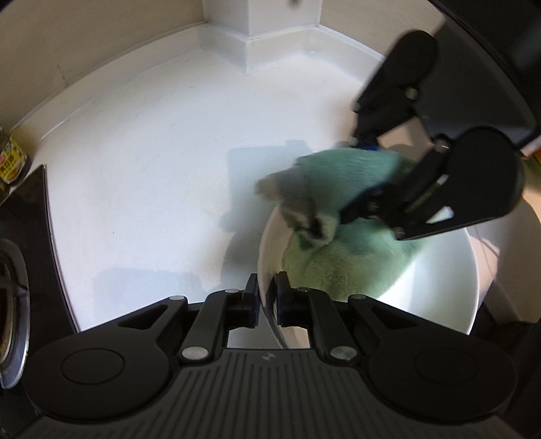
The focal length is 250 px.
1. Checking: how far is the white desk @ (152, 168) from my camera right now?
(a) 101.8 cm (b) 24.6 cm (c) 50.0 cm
(b) 24.6 cm
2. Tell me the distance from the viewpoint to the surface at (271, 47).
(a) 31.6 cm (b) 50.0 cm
(a) 31.6 cm
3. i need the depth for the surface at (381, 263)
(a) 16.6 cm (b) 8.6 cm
(a) 16.6 cm
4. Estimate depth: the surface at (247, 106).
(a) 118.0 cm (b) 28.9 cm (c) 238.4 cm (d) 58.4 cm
(b) 28.9 cm
